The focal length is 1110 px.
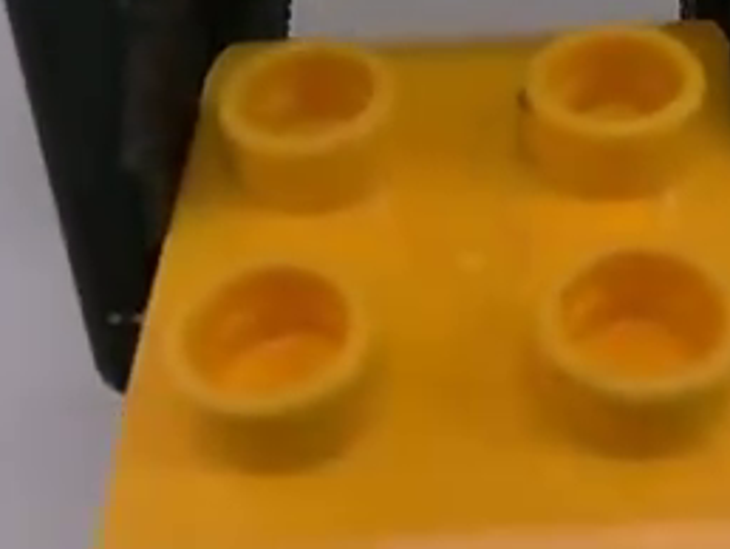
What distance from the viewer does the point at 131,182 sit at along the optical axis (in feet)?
0.219

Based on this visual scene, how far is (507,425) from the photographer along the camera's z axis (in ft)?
0.164

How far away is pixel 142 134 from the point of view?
0.217 feet

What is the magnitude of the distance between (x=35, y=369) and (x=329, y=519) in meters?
0.099

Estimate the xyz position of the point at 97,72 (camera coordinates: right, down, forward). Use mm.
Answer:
(-14, -11, 65)

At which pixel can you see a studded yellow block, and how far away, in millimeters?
[459, 513], 47 millimeters

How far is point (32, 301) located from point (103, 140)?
0.087 m

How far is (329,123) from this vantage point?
6.8 cm

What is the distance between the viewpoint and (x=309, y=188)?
0.062m

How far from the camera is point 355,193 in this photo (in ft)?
0.204

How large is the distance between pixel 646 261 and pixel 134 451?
26 mm

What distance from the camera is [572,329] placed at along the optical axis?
0.173 ft

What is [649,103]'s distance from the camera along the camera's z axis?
6.4 cm

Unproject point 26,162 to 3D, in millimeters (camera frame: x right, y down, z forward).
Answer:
(-46, -15, 165)
